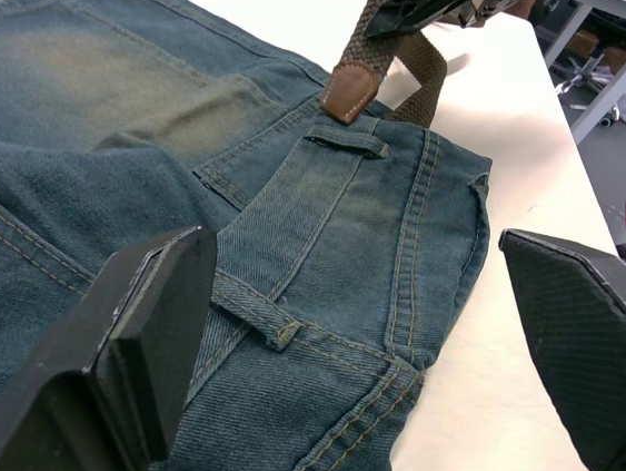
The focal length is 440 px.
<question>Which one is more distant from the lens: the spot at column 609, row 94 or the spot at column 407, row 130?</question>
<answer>The spot at column 609, row 94 is more distant.</answer>
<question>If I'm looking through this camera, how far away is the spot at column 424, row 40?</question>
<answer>The camera is 33.3 cm from the spot at column 424, row 40.</answer>
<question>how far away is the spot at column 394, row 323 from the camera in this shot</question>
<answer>The camera is 18.7 cm from the spot at column 394, row 323.</answer>
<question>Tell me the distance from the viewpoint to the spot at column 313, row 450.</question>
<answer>I'd estimate 15.0 cm.</answer>
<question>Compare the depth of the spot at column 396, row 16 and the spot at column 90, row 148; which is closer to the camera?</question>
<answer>The spot at column 90, row 148 is in front.</answer>
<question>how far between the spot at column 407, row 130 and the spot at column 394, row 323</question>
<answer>Best guess: 15.3 cm.</answer>
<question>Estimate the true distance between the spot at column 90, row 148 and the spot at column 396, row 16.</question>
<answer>My estimate is 20.2 cm.</answer>
